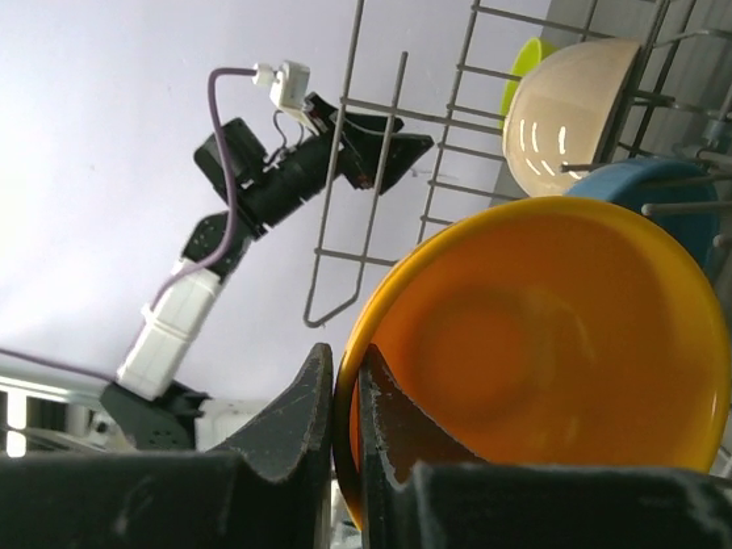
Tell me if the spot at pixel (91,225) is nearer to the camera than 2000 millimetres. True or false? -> true
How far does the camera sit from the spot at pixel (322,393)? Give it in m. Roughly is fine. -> It's about 0.10 metres away.
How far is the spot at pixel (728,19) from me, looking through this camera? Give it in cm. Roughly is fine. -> Roughly 33 centimetres from the viewpoint.
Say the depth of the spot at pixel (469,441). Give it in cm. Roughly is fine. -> Roughly 18 centimetres.
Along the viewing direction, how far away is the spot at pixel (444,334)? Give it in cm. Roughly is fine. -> Roughly 17 centimetres from the viewpoint.
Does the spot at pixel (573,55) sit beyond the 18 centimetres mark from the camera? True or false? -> true
